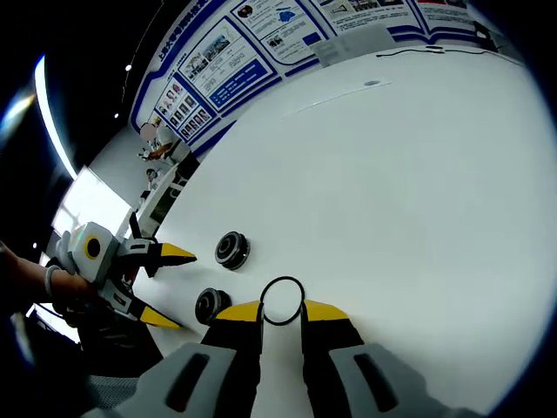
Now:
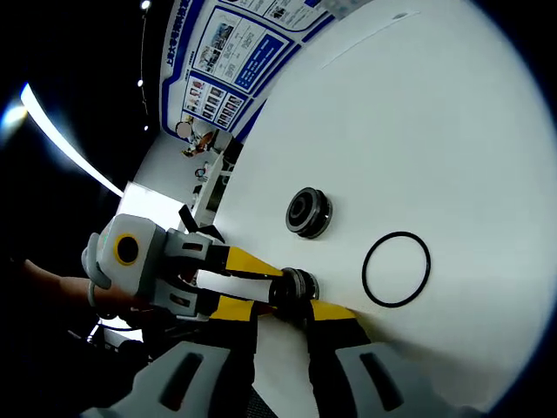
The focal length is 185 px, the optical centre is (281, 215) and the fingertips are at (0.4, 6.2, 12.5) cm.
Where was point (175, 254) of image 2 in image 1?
[124, 254]
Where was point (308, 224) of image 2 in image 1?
[229, 259]
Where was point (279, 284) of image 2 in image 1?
[204, 298]
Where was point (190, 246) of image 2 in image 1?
[135, 247]
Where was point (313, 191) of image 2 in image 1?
[237, 235]
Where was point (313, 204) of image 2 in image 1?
[235, 245]
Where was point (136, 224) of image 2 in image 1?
[101, 231]
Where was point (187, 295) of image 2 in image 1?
[124, 298]
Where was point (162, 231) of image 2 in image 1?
[116, 241]
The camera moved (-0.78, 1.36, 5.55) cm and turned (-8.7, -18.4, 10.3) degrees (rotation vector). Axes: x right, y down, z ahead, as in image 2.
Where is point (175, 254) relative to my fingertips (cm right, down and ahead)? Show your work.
Match in image 1: (124, 254)
Lens distortion: too large to triangulate
Depth ≈ 15.5 cm
Right of the camera ≈ -10.3 cm
Down from the camera ≈ 3.8 cm
Offset = (right, down, depth) - fingertips = (-10.3, 3.8, 15.5) - (0.4, 6.2, 12.5) = (-10.7, -2.4, 3.0) cm
Between the fingers? no
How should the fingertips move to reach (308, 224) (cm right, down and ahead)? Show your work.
Match in image 1: (229, 259)
Lens distortion: too large to triangulate
Depth ≈ 14.3 cm
Right of the camera = (x - centre x) × depth / focal length = (308 - 281) × 14.3 / 185 = 2.1 cm
Down from the camera = (y - centre y) × depth / focal length = (224 - 215) × 14.3 / 185 = 0.7 cm
Offset = (right, down, depth) - fingertips = (2.1, 0.7, 14.3) - (0.4, 6.2, 12.5) = (1.7, -5.5, 1.8) cm
Between the fingers? no
